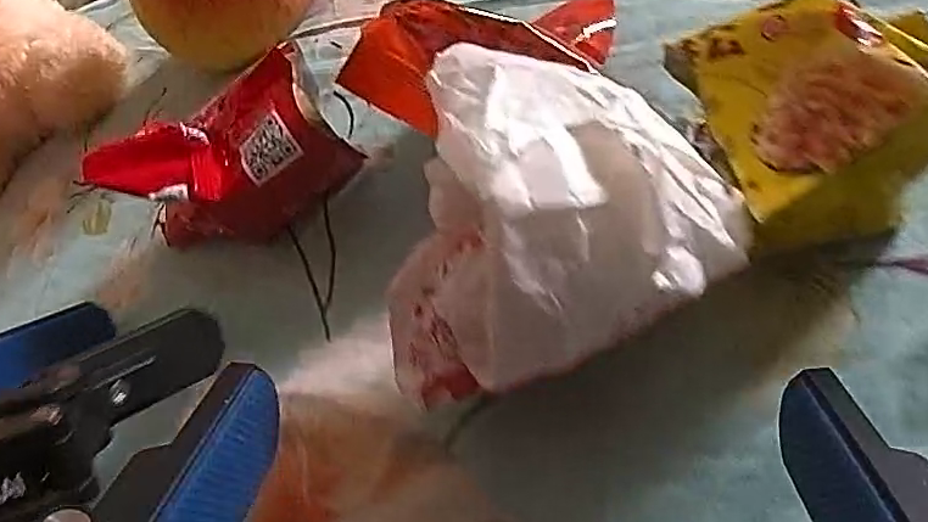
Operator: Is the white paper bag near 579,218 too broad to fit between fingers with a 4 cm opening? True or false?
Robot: True.
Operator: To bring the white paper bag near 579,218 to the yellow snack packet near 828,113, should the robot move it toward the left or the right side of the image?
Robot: Right.
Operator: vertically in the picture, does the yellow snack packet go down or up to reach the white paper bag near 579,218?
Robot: Down.
